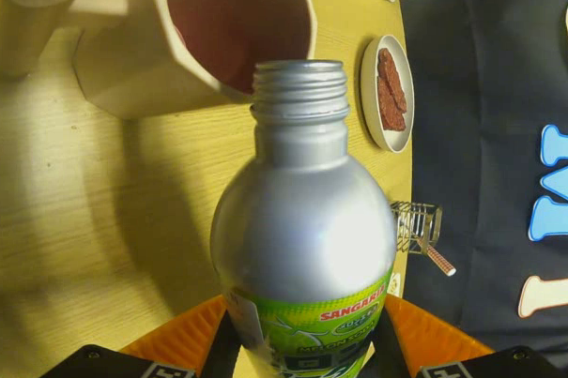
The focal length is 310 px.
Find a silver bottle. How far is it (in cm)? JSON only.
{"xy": [305, 220], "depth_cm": 7.9}
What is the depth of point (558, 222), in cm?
56.9
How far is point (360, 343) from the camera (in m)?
0.105
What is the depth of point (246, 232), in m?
0.081
